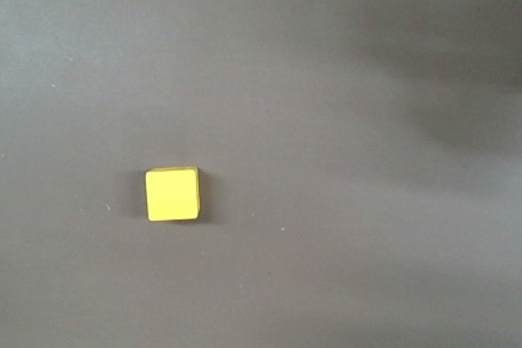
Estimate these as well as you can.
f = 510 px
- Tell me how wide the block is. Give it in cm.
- approx. 5.5 centimetres
